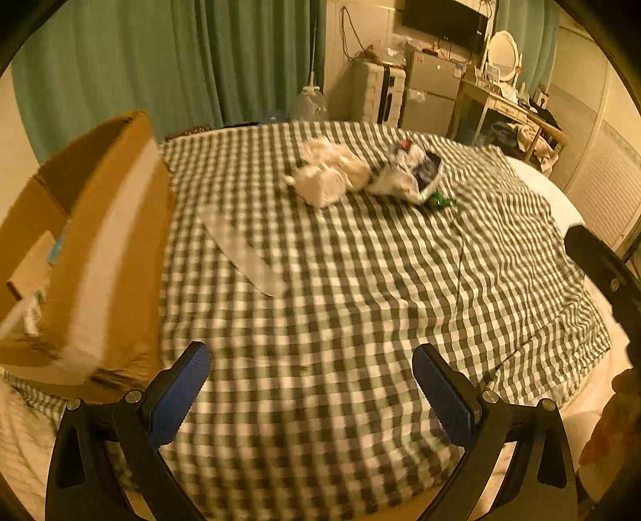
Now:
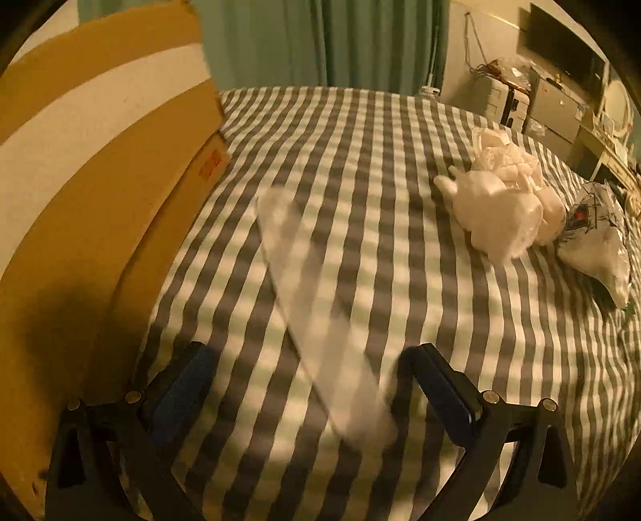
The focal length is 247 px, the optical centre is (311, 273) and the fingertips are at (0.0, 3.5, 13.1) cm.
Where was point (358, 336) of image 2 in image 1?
[258, 253]
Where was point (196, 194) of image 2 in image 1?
[165, 218]
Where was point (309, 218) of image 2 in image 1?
[227, 215]
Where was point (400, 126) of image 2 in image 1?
[269, 149]
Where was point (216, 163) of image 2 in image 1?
[170, 199]
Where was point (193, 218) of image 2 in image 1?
[169, 230]
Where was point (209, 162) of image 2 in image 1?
[170, 200]
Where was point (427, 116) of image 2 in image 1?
[286, 136]
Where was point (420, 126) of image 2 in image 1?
[281, 146]
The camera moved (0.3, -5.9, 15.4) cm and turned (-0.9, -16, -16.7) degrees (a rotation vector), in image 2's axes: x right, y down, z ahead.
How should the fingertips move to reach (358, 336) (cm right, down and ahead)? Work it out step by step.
In image 1: (258, 253)
Lens distortion: small
With the camera's turn undone = (258, 253) rotated by (0.9, 16, 16.7) degrees = (335, 245)
Shift in y = 245 − 336 = -91 px
Pixels from centre = 245 − 273 = -28 px
Depth = (focal length × move down − pixels from centre × move ahead) / shift = (247 × (-5.9) − (-28) × 15.4) / (-91) = (-1457.3 − (-431.2)) / (-91) = -1026.1 / (-91) = 11.3 cm
Right of the camera = (x − centre x) × depth / focal length = (358 − 311) × 11.3 / 247 = 2.2 cm
Down from the camera = (y − centre y) × depth / focal length = (336 − 273) × 11.3 / 247 = 2.9 cm
From the fingertips = (right, down, depth) − fingertips = (2.2, 2.9, 11.3) − (0.0, 3.5, 13.1) = (2.2, -0.6, -1.8) cm
Is that point where the fingertips would close? maybe
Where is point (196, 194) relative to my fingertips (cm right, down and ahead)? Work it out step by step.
In image 1: (165, 218)
Lens distortion: too large to triangulate
Depth by eye ≈ 13.7 cm
Right of the camera ≈ -7.2 cm
Down from the camera ≈ -4.9 cm
From the fingertips = (right, down, depth) − fingertips = (-7.2, -4.9, 13.7) − (0.0, 3.5, 13.1) = (-7.2, -8.4, 0.6) cm
Is that point where the fingertips would close? no
